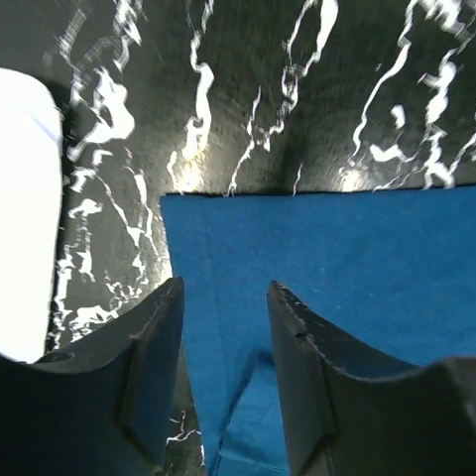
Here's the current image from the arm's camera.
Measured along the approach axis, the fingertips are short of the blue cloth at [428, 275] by 5.3 centimetres.
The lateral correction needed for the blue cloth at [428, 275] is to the right.
